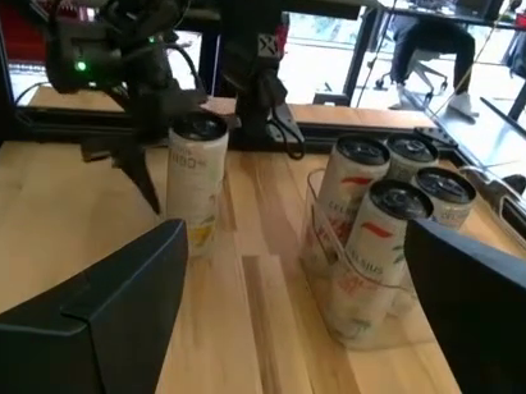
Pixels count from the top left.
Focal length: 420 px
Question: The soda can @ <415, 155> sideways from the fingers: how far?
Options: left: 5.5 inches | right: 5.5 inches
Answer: right: 5.5 inches

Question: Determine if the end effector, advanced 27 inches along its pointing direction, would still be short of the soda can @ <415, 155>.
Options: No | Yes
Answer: No

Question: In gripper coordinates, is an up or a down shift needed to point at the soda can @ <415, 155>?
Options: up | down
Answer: down

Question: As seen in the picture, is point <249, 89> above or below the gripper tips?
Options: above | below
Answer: above

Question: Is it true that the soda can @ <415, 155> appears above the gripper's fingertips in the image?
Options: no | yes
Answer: yes

